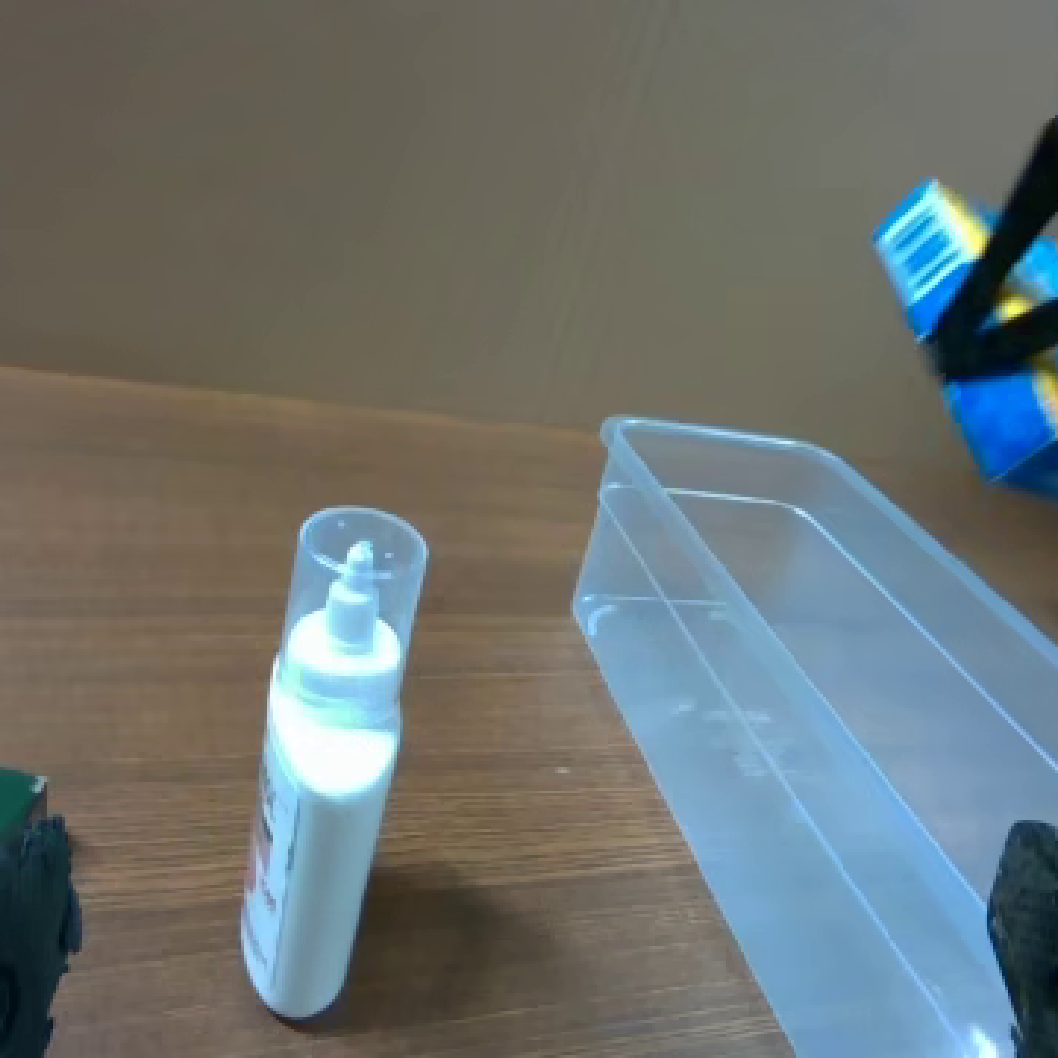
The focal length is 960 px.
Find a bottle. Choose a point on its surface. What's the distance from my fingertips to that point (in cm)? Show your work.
Where the fingertips would meet: at (530, 869), depth ≈ 9.5 cm
Bottle: at (333, 724), depth ≈ 21.5 cm
Forward = object depth - fingertip depth = 21.5 - 9.5 = 12.0 cm
Right of the fingertips ≈ -4.6 cm
Down from the fingertips ≈ 1.0 cm
Distance = sqrt(forward^2 + right^2 + down^2) = sqrt(12.0^2 + (-4.6)^2 + 1.0^2) = 12.9 cm
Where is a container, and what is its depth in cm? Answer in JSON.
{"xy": [862, 630], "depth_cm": 45.0}
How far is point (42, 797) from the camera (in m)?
0.28
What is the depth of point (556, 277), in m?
0.62
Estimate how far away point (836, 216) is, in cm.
65.0
